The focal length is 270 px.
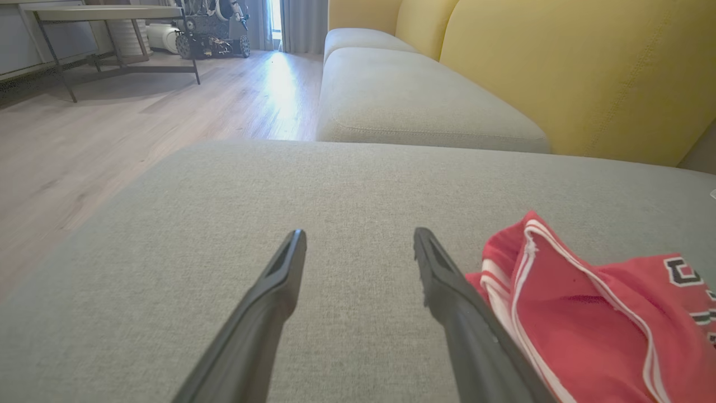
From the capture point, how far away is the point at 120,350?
16.4 centimetres

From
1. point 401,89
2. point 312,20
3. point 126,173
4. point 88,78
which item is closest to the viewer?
point 401,89

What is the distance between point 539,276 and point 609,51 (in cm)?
68.3

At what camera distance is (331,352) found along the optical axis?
0.559 ft

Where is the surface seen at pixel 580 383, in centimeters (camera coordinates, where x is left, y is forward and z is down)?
(-12.2, 14.2, 9.3)

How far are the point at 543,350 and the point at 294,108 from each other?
5.719ft

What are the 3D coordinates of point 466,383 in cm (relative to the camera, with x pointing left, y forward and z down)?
(-2.6, 6.4, 4.1)

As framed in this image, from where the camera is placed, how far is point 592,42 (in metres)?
0.588

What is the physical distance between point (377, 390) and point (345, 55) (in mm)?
1304

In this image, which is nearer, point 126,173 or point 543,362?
point 543,362

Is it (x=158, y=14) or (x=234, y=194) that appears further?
(x=158, y=14)

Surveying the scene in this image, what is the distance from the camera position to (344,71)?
3.052ft

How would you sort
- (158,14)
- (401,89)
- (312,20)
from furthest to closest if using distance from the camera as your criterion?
(312,20) → (158,14) → (401,89)

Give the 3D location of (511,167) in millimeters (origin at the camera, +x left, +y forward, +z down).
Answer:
(-216, 380, -64)

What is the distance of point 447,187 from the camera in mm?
321

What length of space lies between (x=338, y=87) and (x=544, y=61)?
0.570m

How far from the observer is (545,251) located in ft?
0.524

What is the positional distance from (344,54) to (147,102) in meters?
1.221

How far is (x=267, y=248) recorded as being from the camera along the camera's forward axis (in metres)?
0.231

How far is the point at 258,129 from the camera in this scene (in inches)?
53.83

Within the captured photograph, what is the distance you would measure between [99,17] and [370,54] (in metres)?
1.473

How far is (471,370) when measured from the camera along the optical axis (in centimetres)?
6.3
